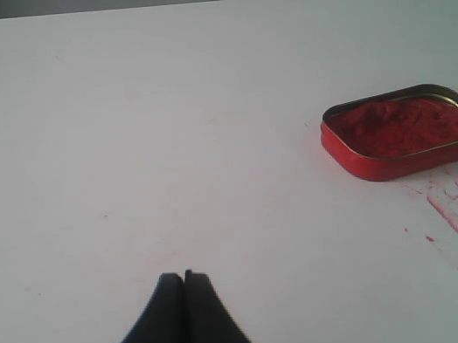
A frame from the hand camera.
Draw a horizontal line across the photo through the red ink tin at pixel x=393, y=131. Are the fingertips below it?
Yes.
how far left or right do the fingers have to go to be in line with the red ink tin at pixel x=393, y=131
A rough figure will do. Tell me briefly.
About 0.20 metres right.
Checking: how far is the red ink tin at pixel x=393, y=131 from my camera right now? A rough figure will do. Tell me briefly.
It's about 0.41 metres away.
